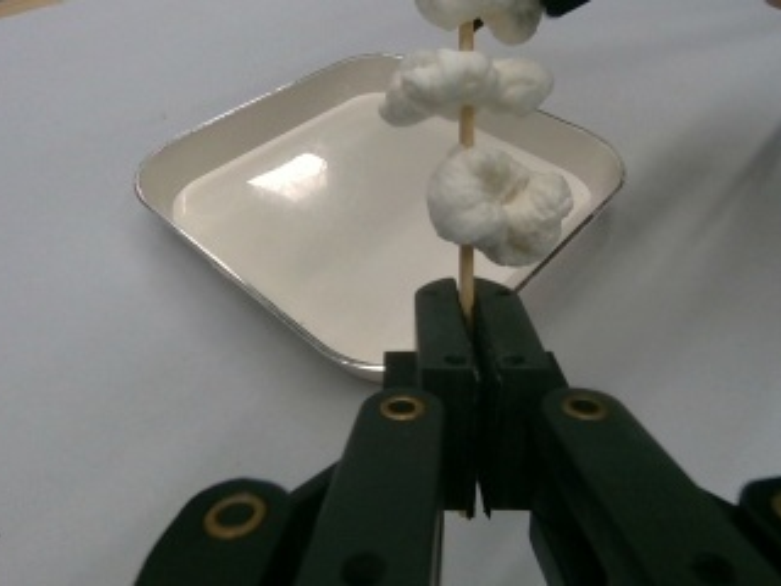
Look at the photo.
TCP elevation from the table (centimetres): 5.0
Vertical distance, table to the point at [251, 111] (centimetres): 1.7
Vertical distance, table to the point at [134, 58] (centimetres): 0.0
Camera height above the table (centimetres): 14.0
